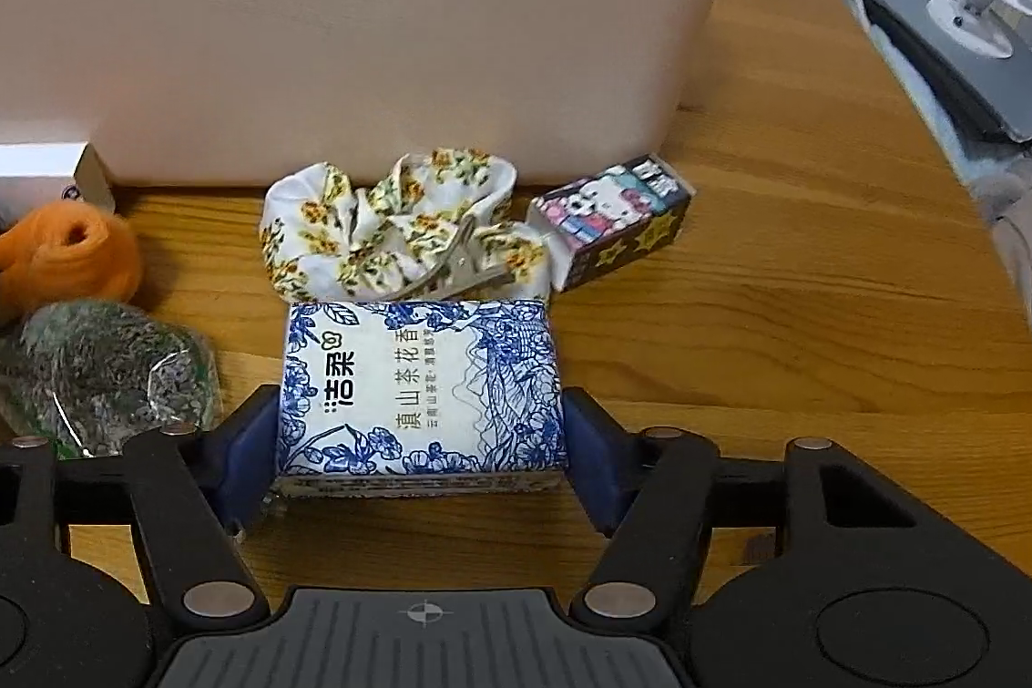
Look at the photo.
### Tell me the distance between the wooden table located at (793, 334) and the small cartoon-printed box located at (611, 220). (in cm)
~7.4 centimeters

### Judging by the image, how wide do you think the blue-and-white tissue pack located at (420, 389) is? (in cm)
~5.7 centimeters

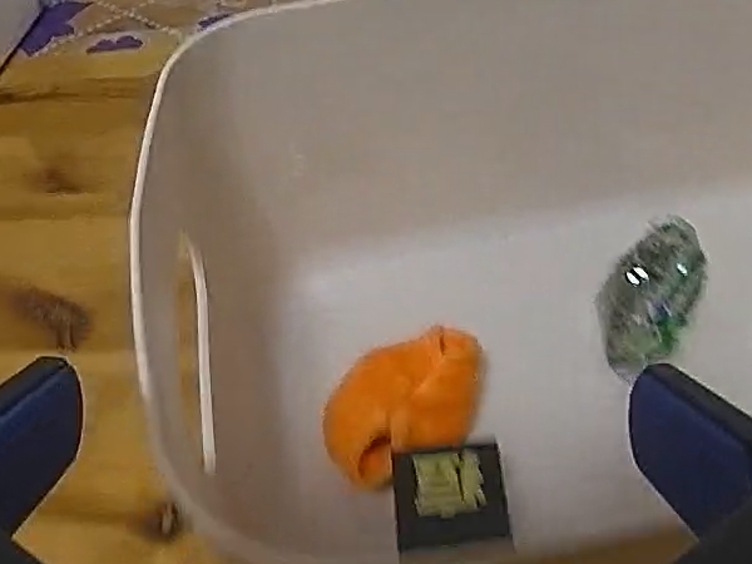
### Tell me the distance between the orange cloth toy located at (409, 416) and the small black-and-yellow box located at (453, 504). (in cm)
~4.2 centimeters

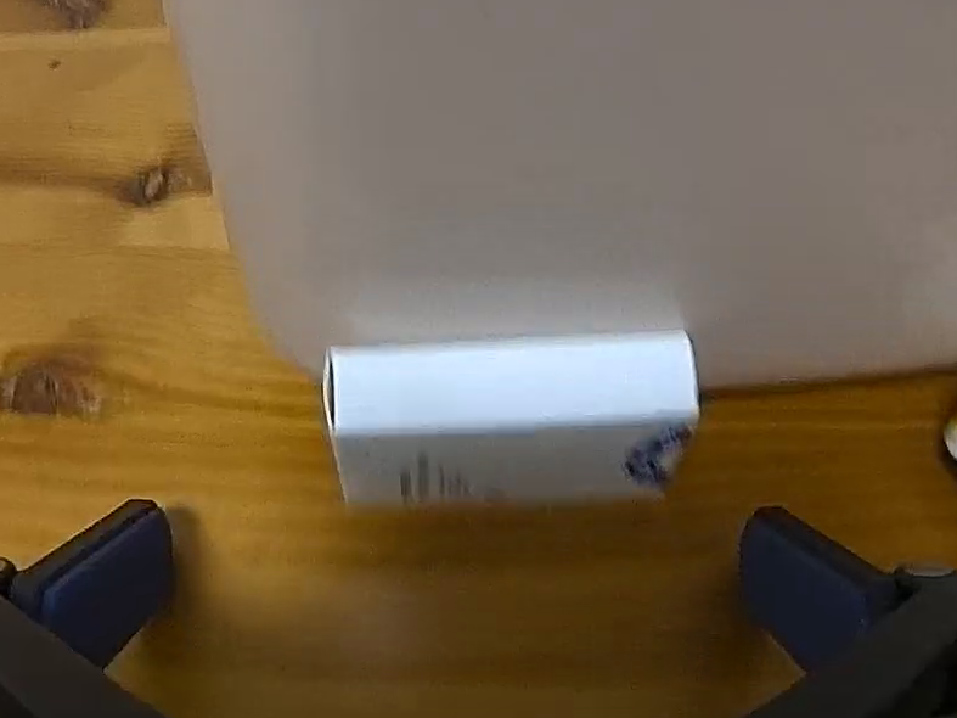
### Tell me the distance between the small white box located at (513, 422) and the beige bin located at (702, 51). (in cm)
~6.5 centimeters

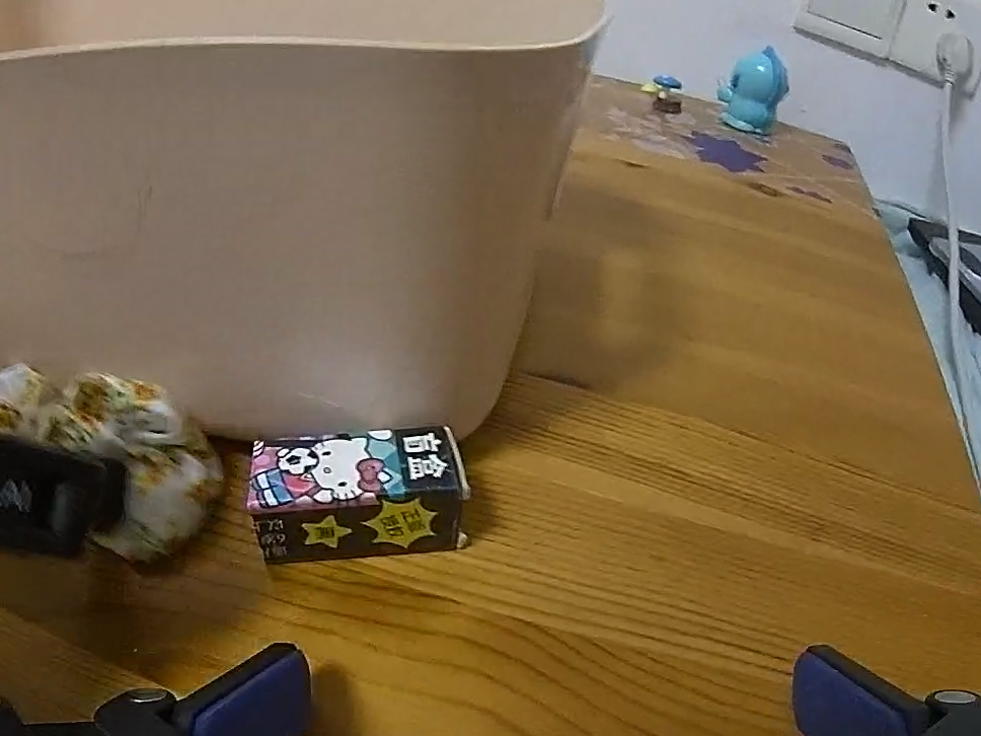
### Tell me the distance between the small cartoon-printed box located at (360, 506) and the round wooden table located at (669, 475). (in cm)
~9.8 centimeters

